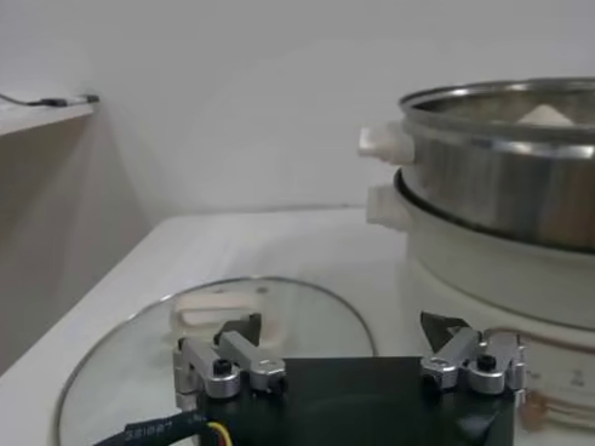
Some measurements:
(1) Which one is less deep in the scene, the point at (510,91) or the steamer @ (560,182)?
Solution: The steamer @ (560,182)
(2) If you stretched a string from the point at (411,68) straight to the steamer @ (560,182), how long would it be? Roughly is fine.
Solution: 466 mm
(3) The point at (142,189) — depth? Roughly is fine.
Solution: 740 mm
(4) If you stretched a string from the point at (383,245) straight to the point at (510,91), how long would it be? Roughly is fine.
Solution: 254 mm
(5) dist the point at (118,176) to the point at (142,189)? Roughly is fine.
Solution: 47 mm
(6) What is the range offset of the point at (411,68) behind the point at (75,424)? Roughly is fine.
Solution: 295 mm
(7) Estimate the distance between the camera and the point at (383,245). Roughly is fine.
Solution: 568 mm
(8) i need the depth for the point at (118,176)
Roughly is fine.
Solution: 734 mm
